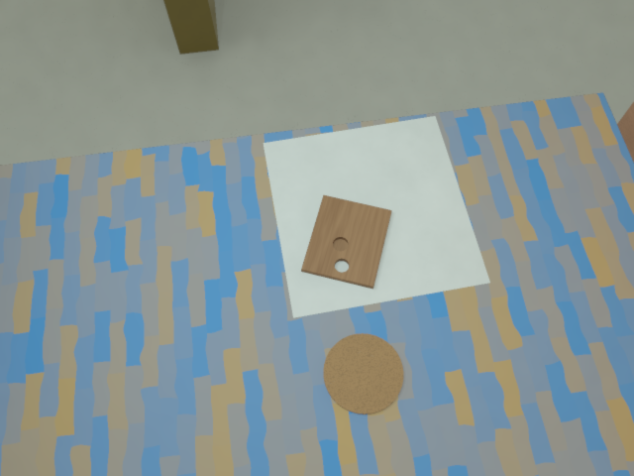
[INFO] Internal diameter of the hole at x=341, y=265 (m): 0.02
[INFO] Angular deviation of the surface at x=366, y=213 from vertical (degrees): 90
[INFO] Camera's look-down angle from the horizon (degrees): 64
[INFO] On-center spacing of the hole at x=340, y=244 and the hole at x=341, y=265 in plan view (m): 0.03
